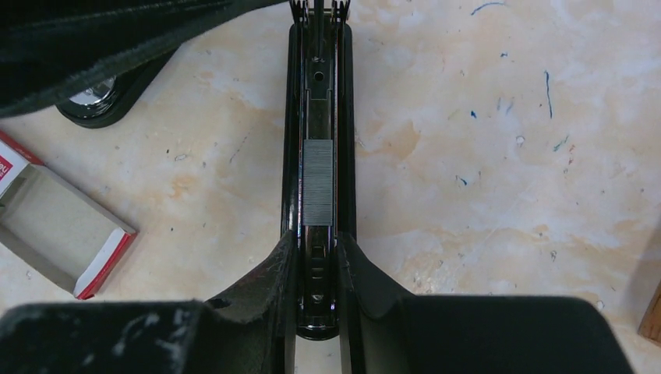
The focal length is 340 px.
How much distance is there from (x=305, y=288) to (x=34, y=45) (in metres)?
0.099

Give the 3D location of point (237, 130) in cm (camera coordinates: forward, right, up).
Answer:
(17.2, -4.8, 3.0)

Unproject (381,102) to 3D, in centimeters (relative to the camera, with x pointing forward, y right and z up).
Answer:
(17.0, 2.6, 4.4)

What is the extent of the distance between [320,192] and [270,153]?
0.052 m

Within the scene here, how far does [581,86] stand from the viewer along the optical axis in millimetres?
166

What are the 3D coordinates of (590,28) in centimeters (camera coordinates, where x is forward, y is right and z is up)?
(16.9, 13.2, 8.2)

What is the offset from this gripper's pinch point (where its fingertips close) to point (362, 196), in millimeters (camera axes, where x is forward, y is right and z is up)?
(16, 19, 17)

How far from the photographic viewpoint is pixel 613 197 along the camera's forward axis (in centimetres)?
15.9

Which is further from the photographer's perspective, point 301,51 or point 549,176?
point 549,176

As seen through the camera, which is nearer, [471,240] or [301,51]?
[301,51]

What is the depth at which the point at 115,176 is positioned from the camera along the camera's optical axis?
17.2cm

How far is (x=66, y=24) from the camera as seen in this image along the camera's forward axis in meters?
0.056

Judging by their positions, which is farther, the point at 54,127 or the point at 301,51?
the point at 54,127

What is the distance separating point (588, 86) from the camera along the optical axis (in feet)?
0.544

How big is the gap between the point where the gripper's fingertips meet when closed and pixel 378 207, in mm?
33

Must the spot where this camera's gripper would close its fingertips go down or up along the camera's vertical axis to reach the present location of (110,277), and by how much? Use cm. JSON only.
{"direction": "down", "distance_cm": 2.4}

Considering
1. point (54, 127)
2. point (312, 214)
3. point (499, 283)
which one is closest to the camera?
point (312, 214)

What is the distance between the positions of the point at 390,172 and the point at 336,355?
3.56 inches

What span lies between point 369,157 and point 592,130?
110 millimetres

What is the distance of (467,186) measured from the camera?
0.534 feet

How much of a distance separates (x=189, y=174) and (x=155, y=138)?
2.7 cm

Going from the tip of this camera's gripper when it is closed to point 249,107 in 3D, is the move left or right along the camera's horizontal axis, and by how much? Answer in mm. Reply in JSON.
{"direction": "left", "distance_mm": 38}

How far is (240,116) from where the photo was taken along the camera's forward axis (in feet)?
0.567

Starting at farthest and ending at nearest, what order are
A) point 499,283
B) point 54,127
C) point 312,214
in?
point 54,127 > point 499,283 > point 312,214

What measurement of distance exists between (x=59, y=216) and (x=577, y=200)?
10.10 inches

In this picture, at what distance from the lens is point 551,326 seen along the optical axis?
0.107ft

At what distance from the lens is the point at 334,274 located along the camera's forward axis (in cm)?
12.5
